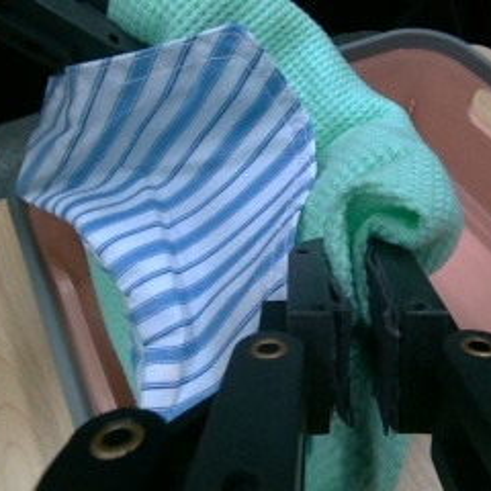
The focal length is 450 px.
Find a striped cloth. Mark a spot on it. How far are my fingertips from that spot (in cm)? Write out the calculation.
Where the fingertips would meet: pixel (343, 271), depth ≈ 11.2 cm
Striped cloth: pixel (168, 162), depth ≈ 14.6 cm
Ahead = object depth - fingertip depth = 14.6 - 11.2 = 3.4 cm
Right of the fingertips ≈ -5.4 cm
Down from the fingertips ≈ -3.4 cm
Total distance = sqrt(ahead^2 + right^2 + down^2) = sqrt(3.4^2 + (-5.4)^2 + (-3.4)^2) = 7.2 cm
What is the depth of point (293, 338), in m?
0.071
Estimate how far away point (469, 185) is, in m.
0.316
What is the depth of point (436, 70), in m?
0.302
